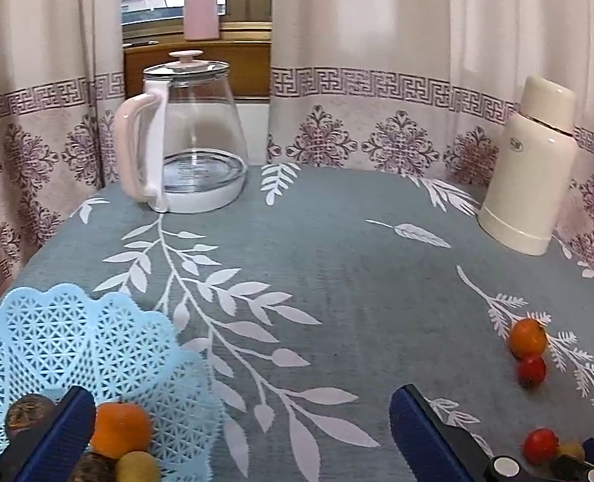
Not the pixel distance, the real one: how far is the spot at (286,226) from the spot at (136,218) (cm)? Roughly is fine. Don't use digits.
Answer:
nineteen centimetres
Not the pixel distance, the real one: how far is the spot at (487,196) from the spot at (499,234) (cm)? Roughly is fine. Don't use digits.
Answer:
six centimetres
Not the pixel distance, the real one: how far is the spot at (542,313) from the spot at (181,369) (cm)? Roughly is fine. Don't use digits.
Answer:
thirty-eight centimetres
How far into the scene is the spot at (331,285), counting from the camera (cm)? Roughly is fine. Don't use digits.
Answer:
thirty-six centimetres
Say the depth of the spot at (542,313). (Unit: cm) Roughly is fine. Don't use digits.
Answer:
thirty-five centimetres
